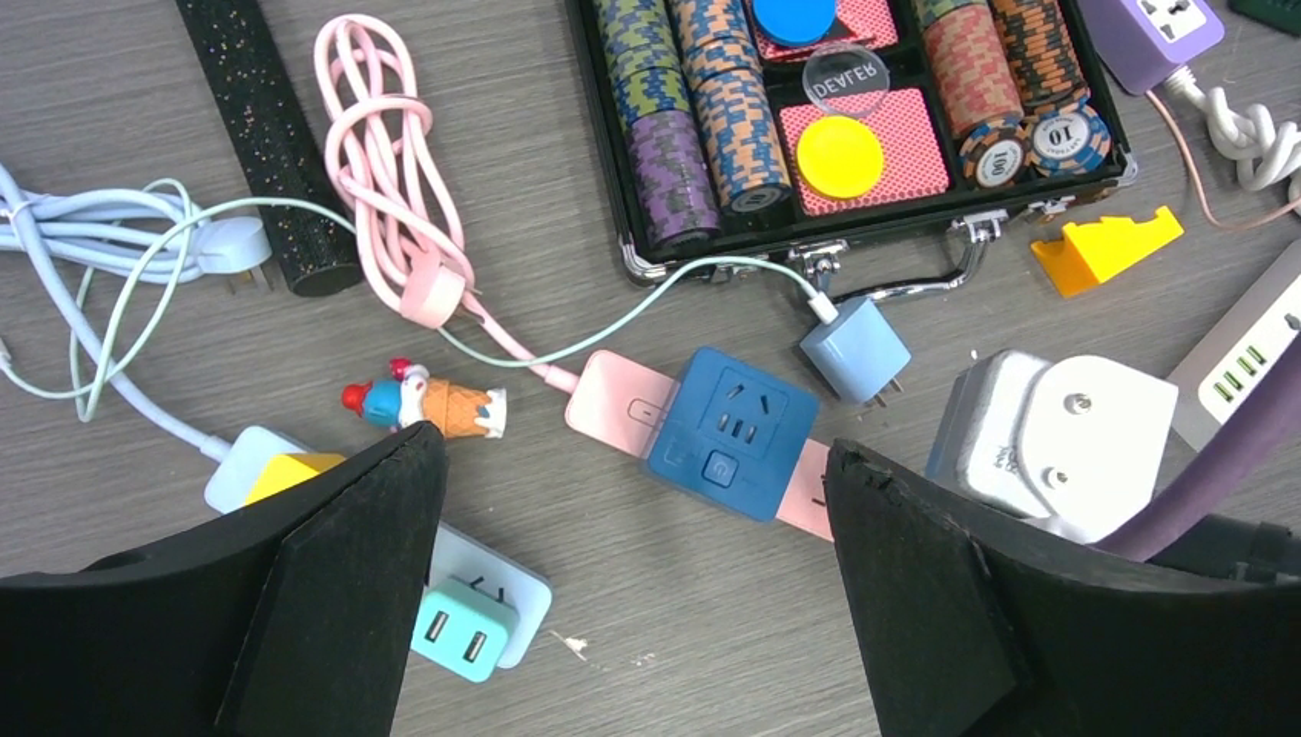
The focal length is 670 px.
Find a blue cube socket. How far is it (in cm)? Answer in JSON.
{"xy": [738, 418], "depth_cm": 28.2}
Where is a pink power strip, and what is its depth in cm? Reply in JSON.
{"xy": [620, 398], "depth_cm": 33.9}
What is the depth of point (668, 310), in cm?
37.7
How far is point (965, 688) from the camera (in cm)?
8.5
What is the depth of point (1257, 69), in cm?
43.6
